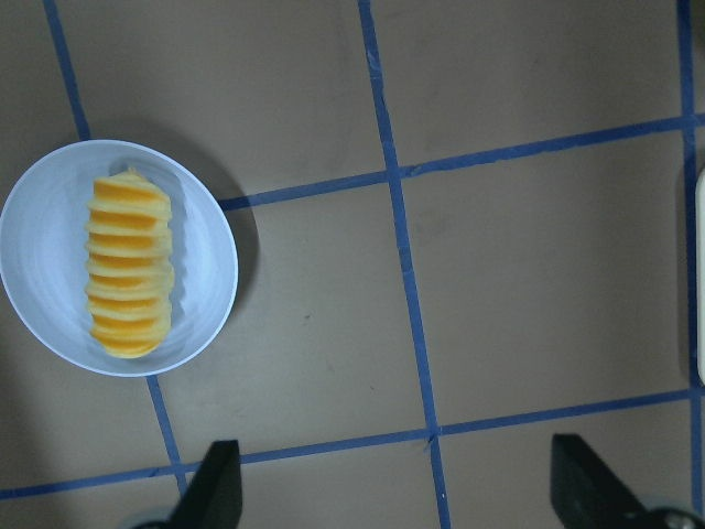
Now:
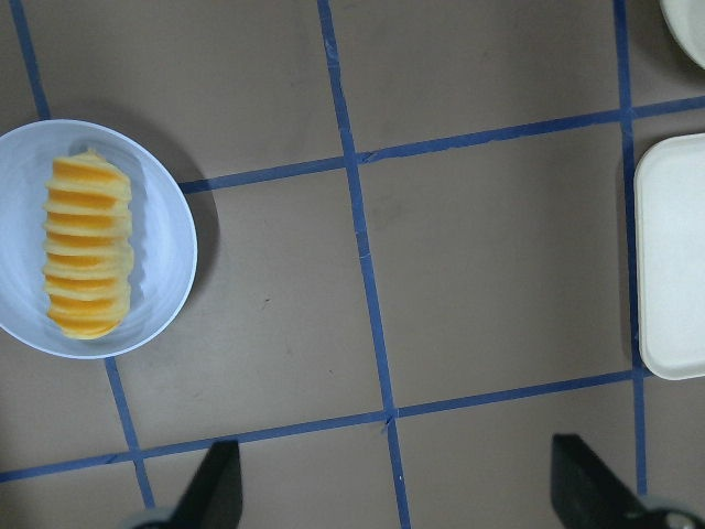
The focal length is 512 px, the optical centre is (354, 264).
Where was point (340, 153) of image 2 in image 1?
[383, 167]
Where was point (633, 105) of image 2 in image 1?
[696, 111]
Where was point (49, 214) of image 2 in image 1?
[91, 235]
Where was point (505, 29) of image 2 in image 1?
[557, 33]
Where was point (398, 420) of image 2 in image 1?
[441, 438]
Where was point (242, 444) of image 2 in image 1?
[283, 460]
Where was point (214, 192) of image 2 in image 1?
[253, 209]
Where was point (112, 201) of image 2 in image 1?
[153, 221]
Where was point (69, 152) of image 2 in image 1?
[110, 172]
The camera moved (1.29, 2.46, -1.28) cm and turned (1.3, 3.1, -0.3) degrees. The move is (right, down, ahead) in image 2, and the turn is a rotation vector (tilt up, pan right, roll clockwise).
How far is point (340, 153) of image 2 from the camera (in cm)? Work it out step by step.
Match in image 1: (383, 167)
Lens distortion: small
Corrected for the turn = (383, 167) rotated by (-1.3, -3.1, 0.3) degrees = (356, 179)
Disparity in y = 179 - 153 = 26 px
Pixels from centre = 179 - 264 = -85 px
Depth = (focal length · move down - pixels from centre · move ahead) / disparity = (512 · 2.46 - (-85) · (-1.28)) / 26 = (1259.52 - 108.8) / 26 = 1150.72 / 26 = 44.3 cm
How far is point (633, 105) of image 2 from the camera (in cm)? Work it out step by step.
Match in image 1: (696, 111)
Lens distortion: small
Corrected for the turn = (696, 111) rotated by (-1.3, -3.1, 0.3) degrees = (656, 130)
Disparity in y = 130 - 105 = 25 px
Pixels from centre = 130 - 264 = -134 px
Depth = (focal length · move down - pixels from centre · move ahead) / disparity = (512 · 2.46 - (-134) · (-1.28)) / 25 = (1259.52 - 171.52) / 25 = 1088 / 25 = 43.5 cm
